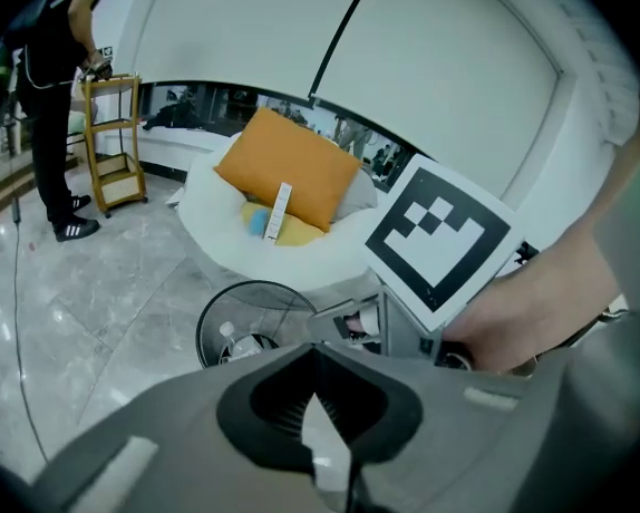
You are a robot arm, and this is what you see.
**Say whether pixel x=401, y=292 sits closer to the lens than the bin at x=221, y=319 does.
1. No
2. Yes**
2. Yes

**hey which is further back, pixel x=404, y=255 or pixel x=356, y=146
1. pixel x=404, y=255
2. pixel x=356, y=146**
2. pixel x=356, y=146

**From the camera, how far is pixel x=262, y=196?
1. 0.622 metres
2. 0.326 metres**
1. 0.622 metres

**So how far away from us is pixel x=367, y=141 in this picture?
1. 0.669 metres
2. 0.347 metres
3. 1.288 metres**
3. 1.288 metres

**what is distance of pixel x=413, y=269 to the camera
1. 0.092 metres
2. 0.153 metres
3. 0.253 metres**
1. 0.092 metres

